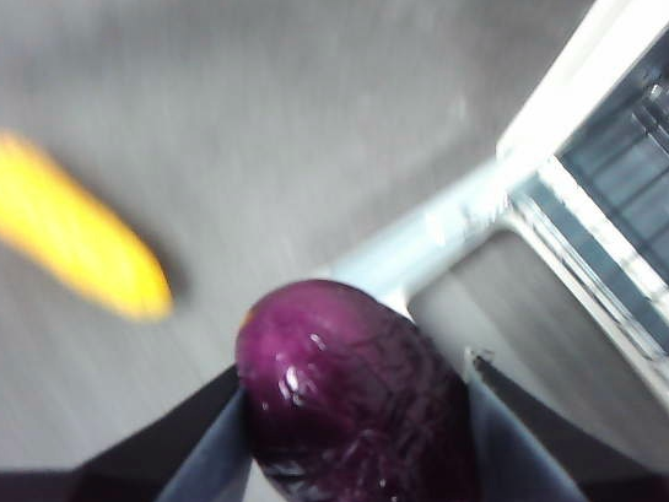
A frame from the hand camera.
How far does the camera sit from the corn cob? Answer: 30.5 cm
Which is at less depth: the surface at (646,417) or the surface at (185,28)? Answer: the surface at (646,417)
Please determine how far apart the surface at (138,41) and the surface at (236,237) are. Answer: 15.8 cm
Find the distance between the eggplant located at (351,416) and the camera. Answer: 9.8 cm
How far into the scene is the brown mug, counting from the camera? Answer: I don't see the brown mug anywhere in the frame.
